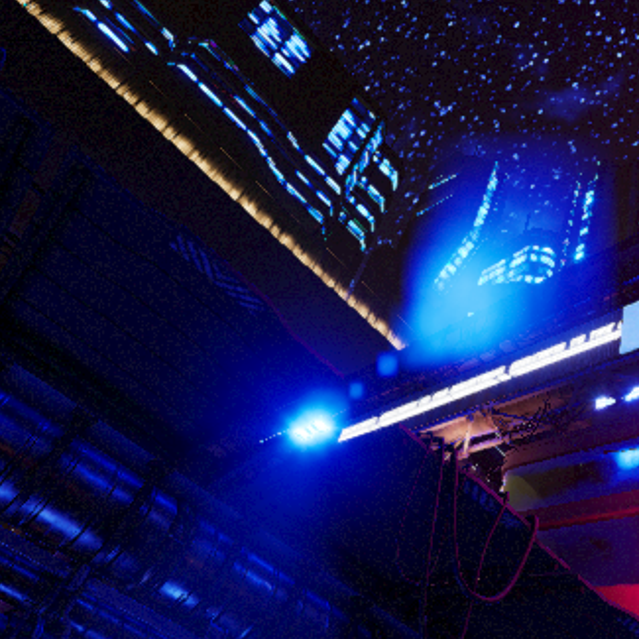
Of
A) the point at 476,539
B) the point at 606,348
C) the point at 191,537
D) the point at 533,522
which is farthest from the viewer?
the point at 606,348

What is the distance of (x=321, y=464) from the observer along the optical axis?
33.2 feet

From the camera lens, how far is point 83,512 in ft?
33.5

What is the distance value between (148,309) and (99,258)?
911 millimetres

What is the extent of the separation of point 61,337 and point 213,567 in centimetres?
469

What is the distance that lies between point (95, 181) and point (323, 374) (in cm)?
348

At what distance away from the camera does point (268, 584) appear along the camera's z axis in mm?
11479

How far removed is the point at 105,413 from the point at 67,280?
103 inches

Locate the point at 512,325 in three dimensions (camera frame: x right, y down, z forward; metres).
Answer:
(12.40, 0.52, 39.51)

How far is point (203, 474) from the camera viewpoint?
11215 mm

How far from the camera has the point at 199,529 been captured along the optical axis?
11.2 metres

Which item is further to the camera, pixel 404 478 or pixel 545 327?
pixel 545 327

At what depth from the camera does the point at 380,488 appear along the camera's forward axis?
10.1 meters

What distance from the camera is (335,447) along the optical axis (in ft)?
31.8

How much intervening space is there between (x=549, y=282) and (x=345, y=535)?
32.5 metres

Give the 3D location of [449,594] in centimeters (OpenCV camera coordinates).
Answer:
(261, 556, 1199)

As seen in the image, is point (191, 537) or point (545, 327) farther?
point (545, 327)

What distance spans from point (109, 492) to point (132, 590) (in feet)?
5.82

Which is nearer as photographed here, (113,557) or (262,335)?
(262,335)

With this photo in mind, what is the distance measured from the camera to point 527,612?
11.4 meters

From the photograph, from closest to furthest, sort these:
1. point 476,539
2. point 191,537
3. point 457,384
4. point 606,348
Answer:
point 476,539 → point 191,537 → point 606,348 → point 457,384

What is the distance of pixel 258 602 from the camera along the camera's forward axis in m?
11.2

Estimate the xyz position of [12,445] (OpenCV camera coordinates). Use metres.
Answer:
(-4.69, 1.99, 9.96)
